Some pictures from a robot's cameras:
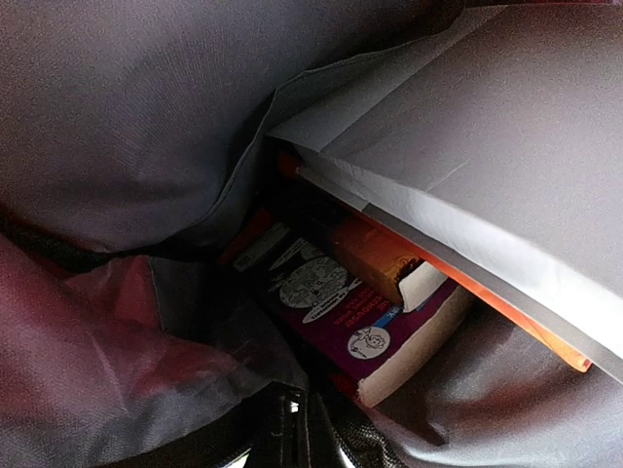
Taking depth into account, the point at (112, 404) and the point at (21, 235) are 8.1 centimeters apart.
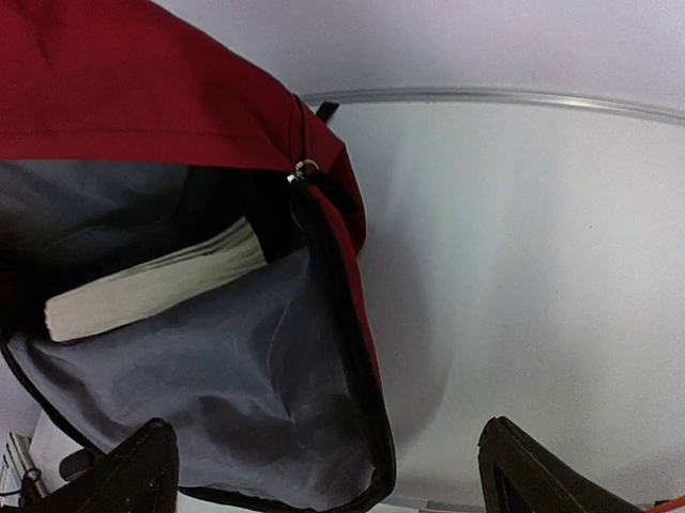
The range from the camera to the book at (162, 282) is 17.9 centimeters.
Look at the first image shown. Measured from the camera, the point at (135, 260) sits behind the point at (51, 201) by 3.3 centimeters.
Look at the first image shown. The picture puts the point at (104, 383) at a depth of 10.5 centimeters.
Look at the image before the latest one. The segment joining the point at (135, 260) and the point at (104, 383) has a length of 5.7 centimeters.
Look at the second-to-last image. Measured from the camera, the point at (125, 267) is 13.8 centimeters away.
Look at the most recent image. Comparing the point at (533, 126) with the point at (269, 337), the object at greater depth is the point at (533, 126).
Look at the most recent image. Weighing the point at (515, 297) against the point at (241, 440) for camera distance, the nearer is the point at (241, 440).
